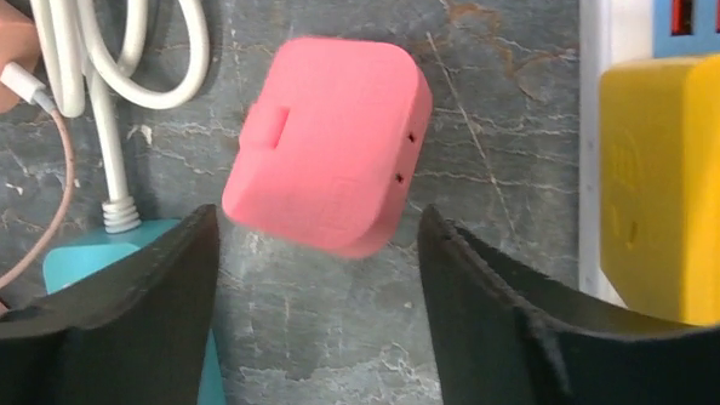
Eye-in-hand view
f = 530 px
How broad is the pink plug at 340,114, in centimetres? Leave out the unit.
5.6

How far into the scene is the pink plug at 340,114, counting from the camera, in centimetres? Leave out the unit.
15.9

